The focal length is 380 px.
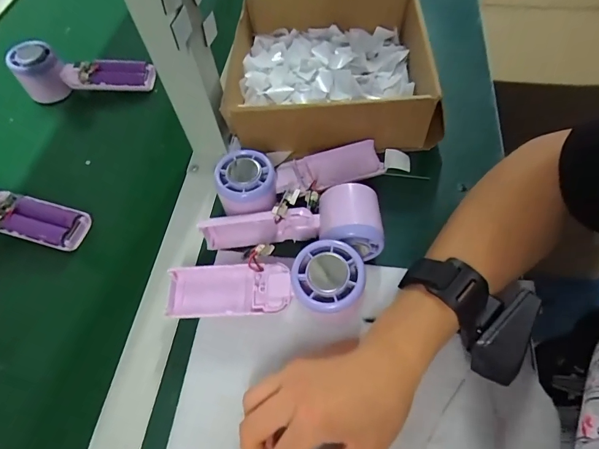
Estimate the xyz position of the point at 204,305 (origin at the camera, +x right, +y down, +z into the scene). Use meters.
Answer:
(-0.081, 0.069, 0.324)

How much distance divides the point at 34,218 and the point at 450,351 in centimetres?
41.0

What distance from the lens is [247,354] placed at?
329 mm

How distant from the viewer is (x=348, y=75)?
0.438 metres

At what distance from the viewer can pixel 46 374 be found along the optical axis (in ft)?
1.715

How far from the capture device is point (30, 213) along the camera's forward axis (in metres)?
0.386

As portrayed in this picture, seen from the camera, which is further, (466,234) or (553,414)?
(466,234)

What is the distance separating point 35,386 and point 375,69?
0.606 metres

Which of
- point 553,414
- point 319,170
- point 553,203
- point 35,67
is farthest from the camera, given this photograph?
point 35,67

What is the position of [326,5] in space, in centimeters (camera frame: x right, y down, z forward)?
(3.4, -28.3, 49.1)

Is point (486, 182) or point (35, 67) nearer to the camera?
point (486, 182)

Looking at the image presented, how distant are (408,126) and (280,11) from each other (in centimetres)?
25.4

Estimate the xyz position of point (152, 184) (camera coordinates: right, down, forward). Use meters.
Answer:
(-0.203, -0.055, 0.527)

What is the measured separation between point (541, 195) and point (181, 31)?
32.4 cm

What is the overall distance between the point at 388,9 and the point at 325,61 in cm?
13.1

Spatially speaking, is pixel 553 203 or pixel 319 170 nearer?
pixel 553 203

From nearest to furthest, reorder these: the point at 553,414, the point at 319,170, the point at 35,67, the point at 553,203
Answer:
the point at 553,414, the point at 553,203, the point at 319,170, the point at 35,67

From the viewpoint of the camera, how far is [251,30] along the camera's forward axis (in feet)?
1.589

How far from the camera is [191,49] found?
12.65 inches

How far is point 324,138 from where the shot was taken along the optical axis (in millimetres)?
404

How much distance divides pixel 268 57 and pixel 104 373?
50.4 cm

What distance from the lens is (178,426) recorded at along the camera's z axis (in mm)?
303

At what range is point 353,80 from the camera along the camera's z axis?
1.442 ft
